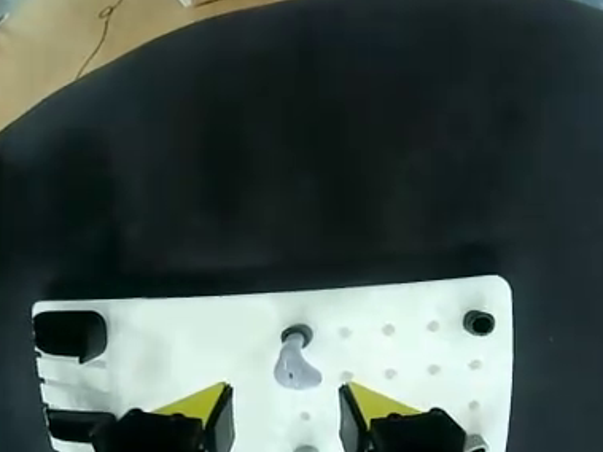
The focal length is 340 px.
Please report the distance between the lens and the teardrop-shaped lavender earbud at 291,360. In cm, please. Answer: 11.9 cm.
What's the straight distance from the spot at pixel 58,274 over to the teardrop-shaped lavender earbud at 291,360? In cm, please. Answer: 18.5 cm.
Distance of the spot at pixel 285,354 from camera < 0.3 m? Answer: Yep.
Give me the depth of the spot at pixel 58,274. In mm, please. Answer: 191 mm.
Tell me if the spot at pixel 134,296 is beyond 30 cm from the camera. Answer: Nope.
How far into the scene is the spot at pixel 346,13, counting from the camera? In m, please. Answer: 0.182 m.
